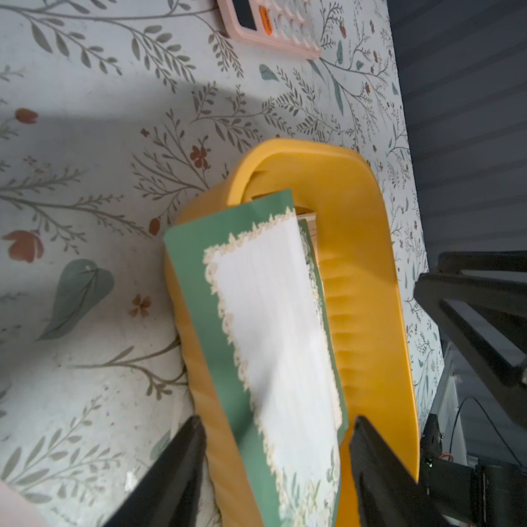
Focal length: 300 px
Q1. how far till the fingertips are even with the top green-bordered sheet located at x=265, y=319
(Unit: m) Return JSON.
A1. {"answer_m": 0.029}

